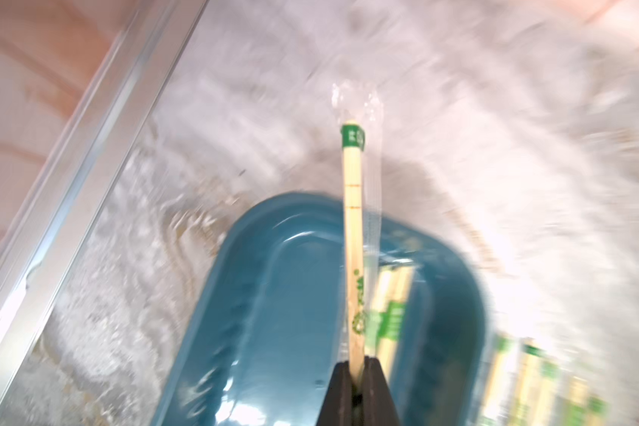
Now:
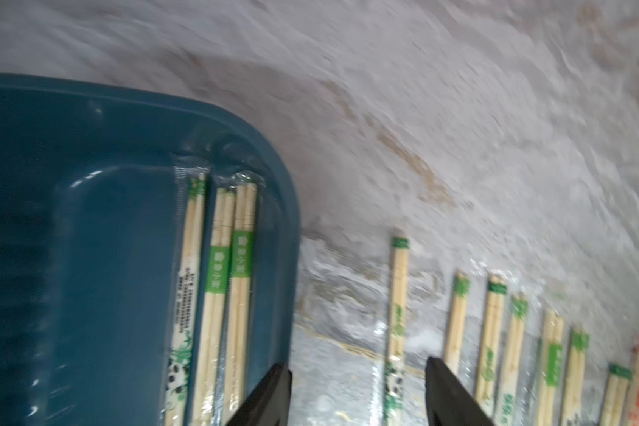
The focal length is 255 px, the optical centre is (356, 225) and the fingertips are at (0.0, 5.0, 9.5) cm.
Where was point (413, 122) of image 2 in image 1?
[476, 204]
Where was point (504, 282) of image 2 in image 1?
[537, 346]
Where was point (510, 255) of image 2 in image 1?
[544, 325]
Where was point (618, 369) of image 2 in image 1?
out of view
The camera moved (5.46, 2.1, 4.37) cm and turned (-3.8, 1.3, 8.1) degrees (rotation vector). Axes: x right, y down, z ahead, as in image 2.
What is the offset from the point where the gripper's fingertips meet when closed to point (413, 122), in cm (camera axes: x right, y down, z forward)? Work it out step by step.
Same point in image 1: (476, 204)
Lens distortion: small
With the camera's turn undone = (476, 204) rotated by (3.8, -1.3, -8.1) degrees = (465, 171)
Shift in x = 465 - 413 = 52 px
Pixels from centre = 465 - 356 = 109 px
Depth = (focal length · move right - pixels from centre · move ahead) / shift = (255 · 5.46 - 109 · 4.37) / 52 = (1392.3 - 476.33) / 52 = 915.97 / 52 = 17.6 cm
Right of the camera ≈ 3.9 cm
Down from the camera ≈ -6.7 cm
From the fingertips = (right, down, depth) - fingertips = (3.9, -6.7, 17.6) - (0.0, 5.0, 9.5) = (3.9, -11.7, 8.1) cm
Would the fingertips close on that exact spot? no
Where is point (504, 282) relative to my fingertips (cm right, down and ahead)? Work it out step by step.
Same point in image 1: (537, 346)
Lens distortion: small
With the camera's turn undone = (537, 346) rotated by (3.8, -1.3, -8.1) degrees = (537, 299)
Shift in x = 537 - 504 = 33 px
Pixels from centre = 537 - 356 = 181 px
Depth = (focal length · move right - pixels from centre · move ahead) / shift = (255 · 5.46 - 181 · 4.37) / 33 = (1392.3 - 790.97) / 33 = 601.33 / 33 = 18.2 cm
Right of the camera ≈ 10.6 cm
Down from the camera ≈ 3.8 cm
From the fingertips = (right, down, depth) - fingertips = (10.6, 3.8, 18.2) - (0.0, 5.0, 9.5) = (10.6, -1.2, 8.7) cm
Would the fingertips close on that exact spot? no
